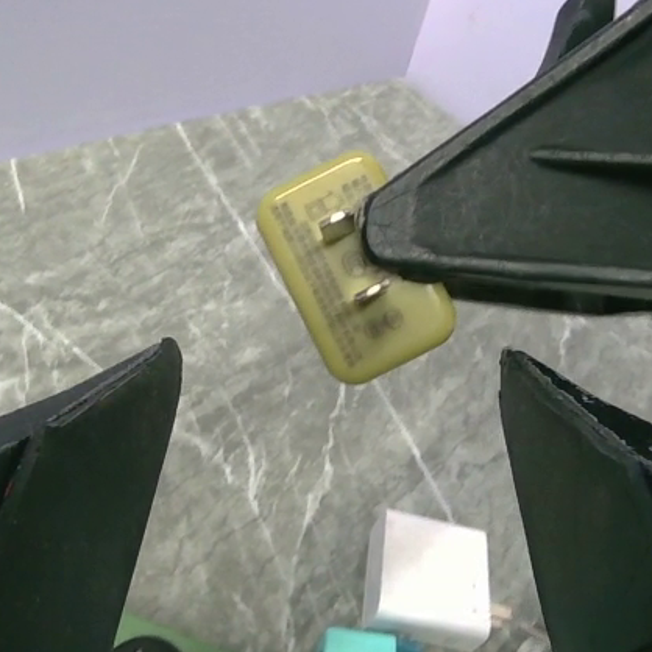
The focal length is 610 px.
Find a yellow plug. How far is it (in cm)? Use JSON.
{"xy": [356, 265], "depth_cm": 11.2}
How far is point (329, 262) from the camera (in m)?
0.112
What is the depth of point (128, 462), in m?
0.117
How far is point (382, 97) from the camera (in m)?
0.732
